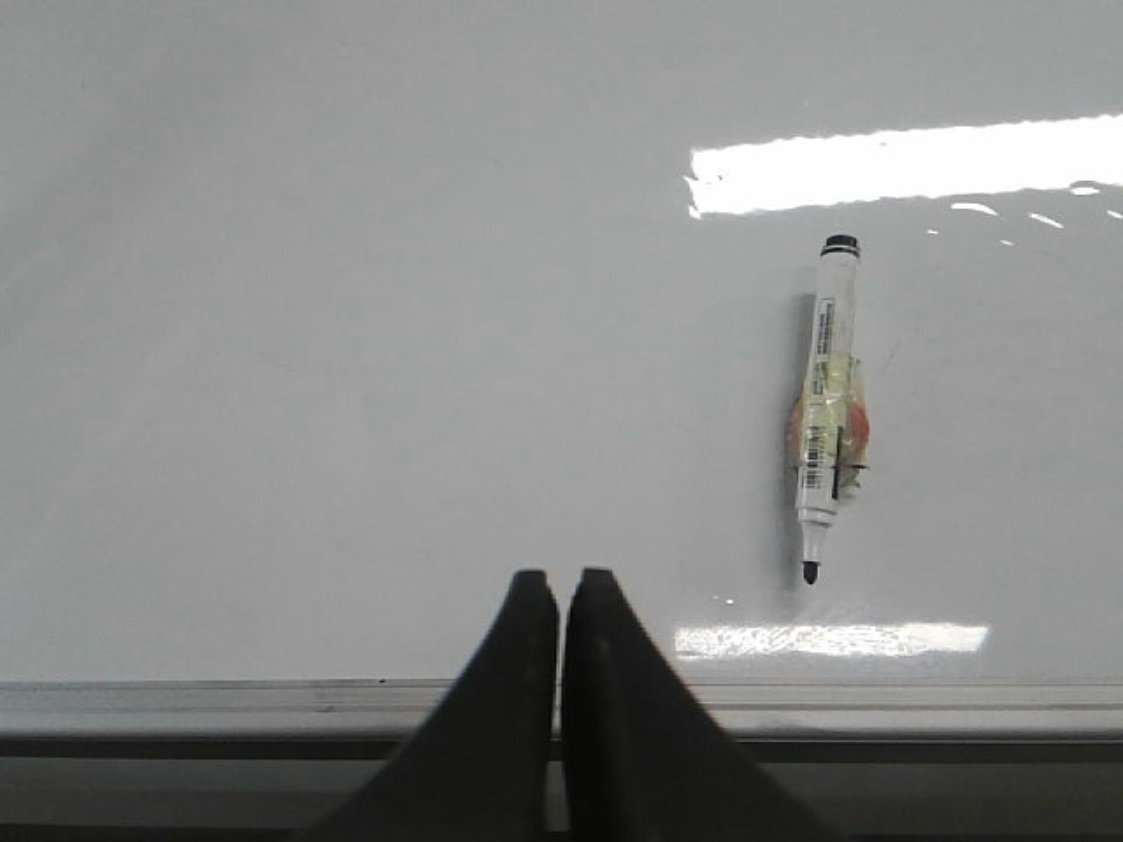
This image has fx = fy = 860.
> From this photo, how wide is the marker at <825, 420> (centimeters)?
1.7 centimeters
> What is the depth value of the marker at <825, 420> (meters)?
0.324 meters
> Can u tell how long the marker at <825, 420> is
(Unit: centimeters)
13.5 centimeters
